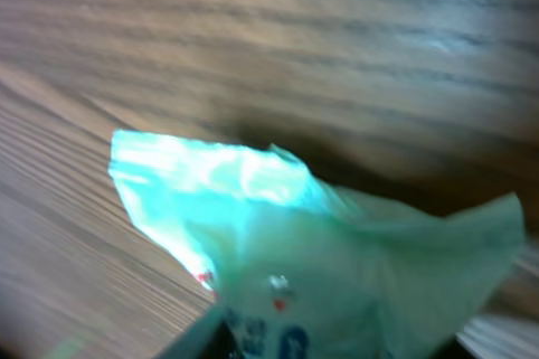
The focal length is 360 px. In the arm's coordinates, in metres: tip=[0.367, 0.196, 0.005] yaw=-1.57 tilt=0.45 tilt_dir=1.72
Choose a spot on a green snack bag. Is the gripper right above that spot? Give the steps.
Green snack bag: at (349, 277)
Where the gripper would land: (335, 276)
Offset right in the image ≈ 0.010 m
Offset up in the image ≈ 0.020 m
Image right, in the arm's axes = (cos(yaw), sin(yaw)) = (cos(-1.57), sin(-1.57)) = (0.001, -1.000)
Image up, in the arm's axes = (-sin(yaw), cos(yaw)) = (1.000, 0.001)
Move = offset right · image right + offset up · image up = 0.010 · (0.001, -1.000) + 0.020 · (1.000, 0.001) = (0.020, -0.010) m
Target = tip + move = (0.367, 0.196) + (0.020, -0.010) = (0.387, 0.186) m
Length of the move = √(0.020² + (-0.010)²) = 0.022 m
Lined up (within 0.02 m)? 0.022 ≥ 0.02, so no
